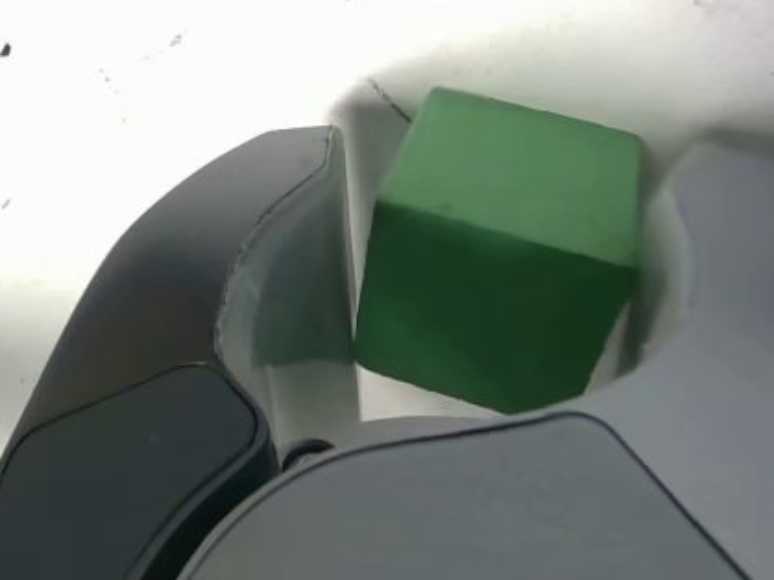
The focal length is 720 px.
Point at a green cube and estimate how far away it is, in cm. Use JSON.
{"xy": [499, 277], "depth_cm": 10.9}
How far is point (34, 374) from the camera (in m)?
0.258
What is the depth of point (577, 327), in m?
0.109
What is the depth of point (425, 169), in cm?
11.7
